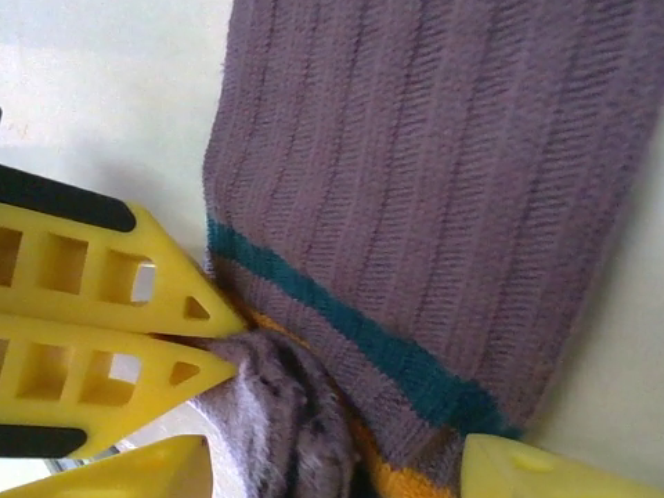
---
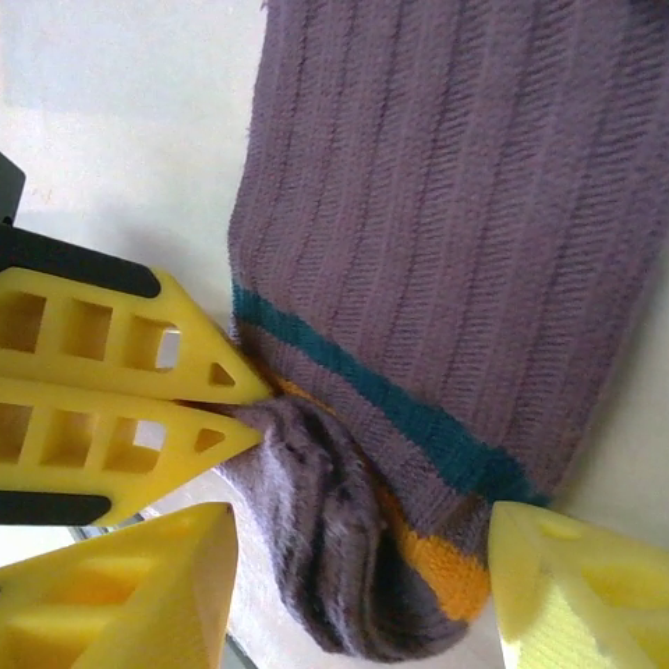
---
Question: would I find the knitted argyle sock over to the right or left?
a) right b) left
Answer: a)

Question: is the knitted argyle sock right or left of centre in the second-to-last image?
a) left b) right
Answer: b)

